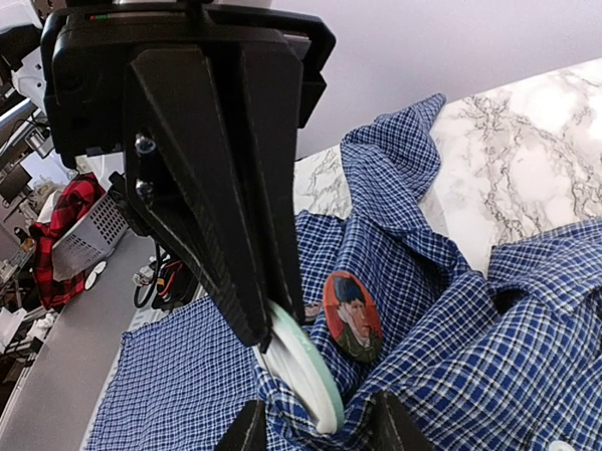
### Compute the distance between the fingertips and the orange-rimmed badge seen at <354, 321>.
approx 62 millimeters

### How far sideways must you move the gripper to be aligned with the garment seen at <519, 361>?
For the garment seen at <519, 361>: 68 millimeters right.

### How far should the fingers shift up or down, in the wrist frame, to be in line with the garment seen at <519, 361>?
Just 8 millimeters up.

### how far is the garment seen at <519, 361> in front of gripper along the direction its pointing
8 millimeters in the pointing direction.

